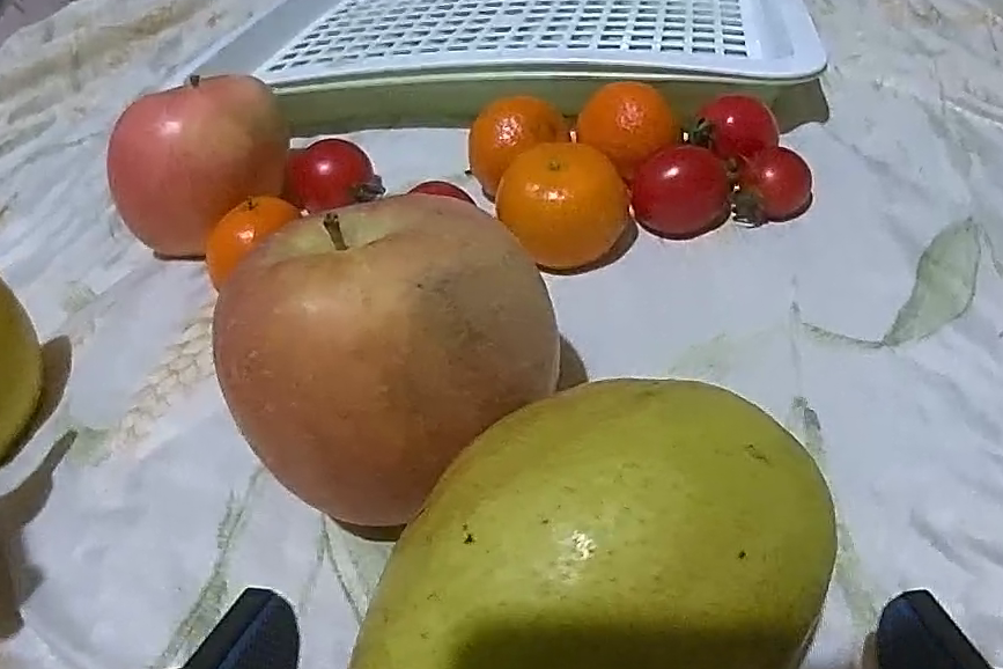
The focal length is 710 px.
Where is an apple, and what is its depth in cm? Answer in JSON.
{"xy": [378, 332], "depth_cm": 12.2}
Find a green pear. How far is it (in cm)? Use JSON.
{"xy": [617, 567], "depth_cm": 8.7}
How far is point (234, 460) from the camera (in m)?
0.172
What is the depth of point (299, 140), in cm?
29.7
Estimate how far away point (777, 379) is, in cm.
18.2
